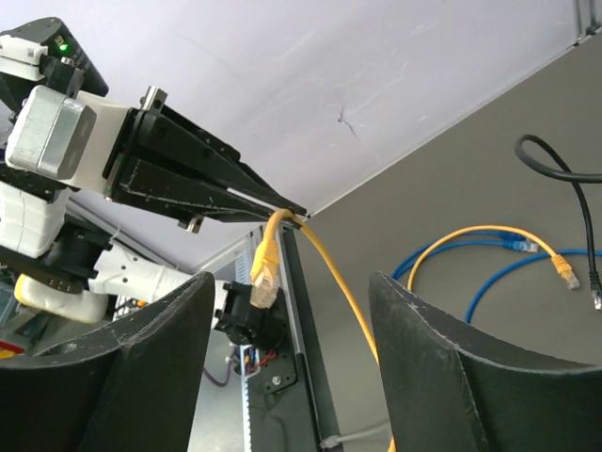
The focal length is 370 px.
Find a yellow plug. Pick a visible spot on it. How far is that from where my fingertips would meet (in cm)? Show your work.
Where the fingertips would meet: pixel (291, 279), depth: about 14.9 cm
Yellow plug: pixel (562, 267), depth: about 45.4 cm
Ahead = object depth - fingertip depth = 45.4 - 14.9 = 30.5 cm
Right of the fingertips: about 33.0 cm
Down from the fingertips: about 2.8 cm
Distance = sqrt(ahead^2 + right^2 + down^2) = sqrt(30.5^2 + 33.0^2 + 2.8^2) = 45.0 cm
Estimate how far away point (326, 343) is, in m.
0.614
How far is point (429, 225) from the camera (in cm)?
62.1
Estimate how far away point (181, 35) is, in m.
0.606
